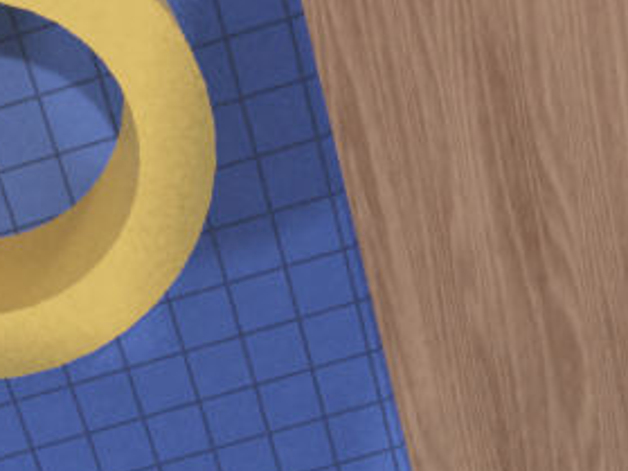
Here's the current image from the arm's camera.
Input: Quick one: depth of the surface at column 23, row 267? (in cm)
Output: 34.5
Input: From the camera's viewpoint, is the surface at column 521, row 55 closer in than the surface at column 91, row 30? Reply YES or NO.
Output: NO
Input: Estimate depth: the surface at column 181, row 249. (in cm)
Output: 32.5
